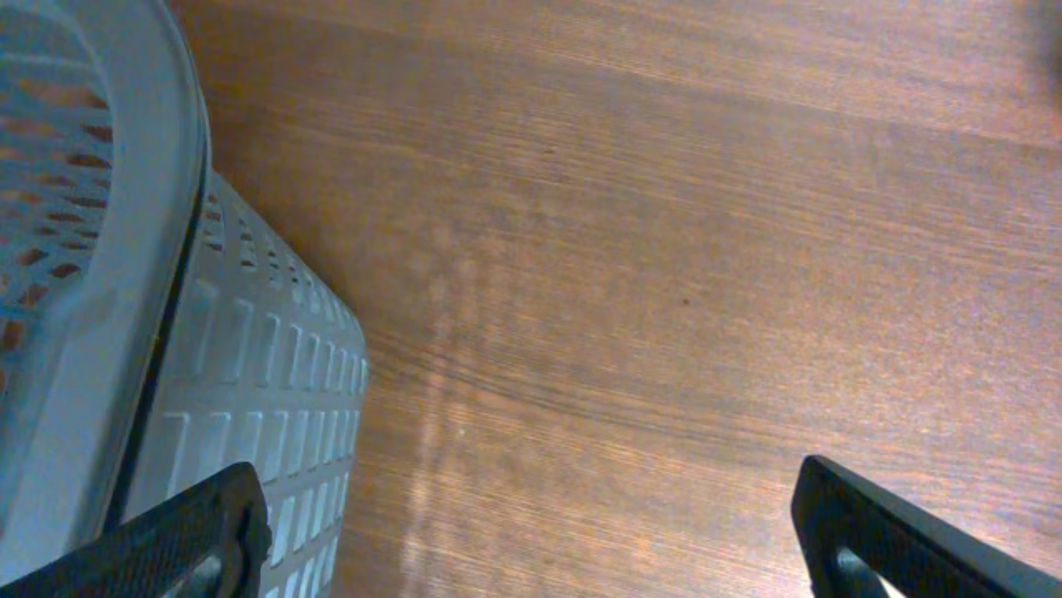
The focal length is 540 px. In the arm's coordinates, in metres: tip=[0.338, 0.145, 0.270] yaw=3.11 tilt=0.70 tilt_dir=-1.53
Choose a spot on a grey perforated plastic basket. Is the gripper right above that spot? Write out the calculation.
Grey perforated plastic basket: pixel (116, 406)
Going straight down, the gripper lands at: (554, 448)
Offset right in the picture ≈ -0.088 m
Offset up in the picture ≈ 0.014 m
Picture right, in the arm's axes = (cos(yaw), sin(yaw)) = (cos(3.11), sin(3.11)) = (-1.000, 0.032)
Picture up, in the arm's axes = (-sin(yaw), cos(yaw)) = (-0.032, -1.000)
Move = offset right × picture right + offset up × picture up = -0.088 × (-1.000, 0.032) + 0.014 × (-0.032, -1.000) = (0.088, -0.017) m
Goal = tip + move = (0.338, 0.145) + (0.088, -0.017) = (0.426, 0.128) m
Distance to move = √(0.088² + (-0.017)²) = 0.090 m
Lined up (within 0.02 m)? 0.090 ≥ 0.02, so no
